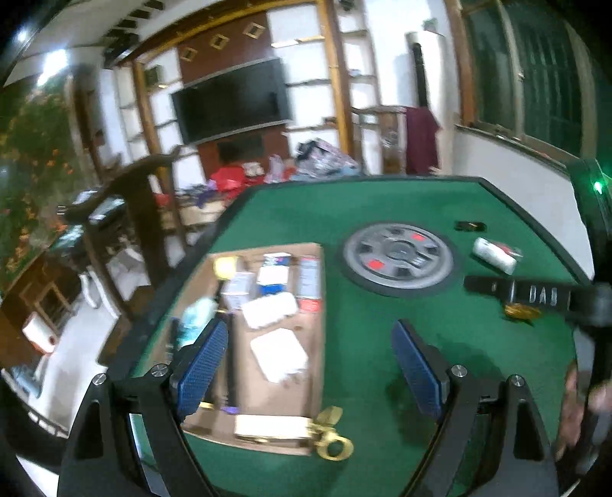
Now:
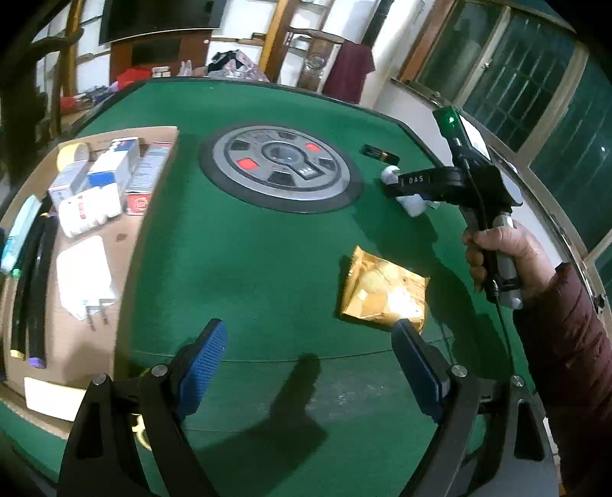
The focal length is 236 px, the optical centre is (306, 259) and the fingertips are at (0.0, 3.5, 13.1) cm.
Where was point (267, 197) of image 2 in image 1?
[396, 289]
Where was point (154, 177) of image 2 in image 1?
[317, 286]
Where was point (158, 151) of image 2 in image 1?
[309, 265]
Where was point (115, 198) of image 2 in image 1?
[293, 303]
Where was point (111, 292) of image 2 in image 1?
[307, 364]
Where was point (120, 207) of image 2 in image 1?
[297, 309]
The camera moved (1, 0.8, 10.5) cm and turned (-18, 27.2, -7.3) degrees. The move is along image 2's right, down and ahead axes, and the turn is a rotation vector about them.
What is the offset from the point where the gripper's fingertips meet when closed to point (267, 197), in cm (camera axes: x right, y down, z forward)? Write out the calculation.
Match in image 1: (396, 289)
Lens distortion: too large to triangulate
Depth ~ 24.2 cm
Right of the camera ~ -4.1 cm
Down from the camera ~ -6.6 cm
From the fingertips = (right, down, depth) - fingertips = (-4.1, -6.6, 24.2) - (0.0, 3.5, 13.1) = (-4.1, -10.1, 11.1) cm
Between the fingers? no
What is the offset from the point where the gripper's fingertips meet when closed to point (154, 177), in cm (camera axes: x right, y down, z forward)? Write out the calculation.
Match in image 1: (317, 286)
Lens distortion: too large to triangulate
Depth ~ 17.4 cm
Right of the camera ~ -14.0 cm
Down from the camera ~ -7.6 cm
From the fingertips = (right, down, depth) - fingertips = (-14.0, -7.6, 17.4) - (0.0, 3.5, 13.1) = (-14.0, -11.1, 4.3) cm
Between the fingers? no
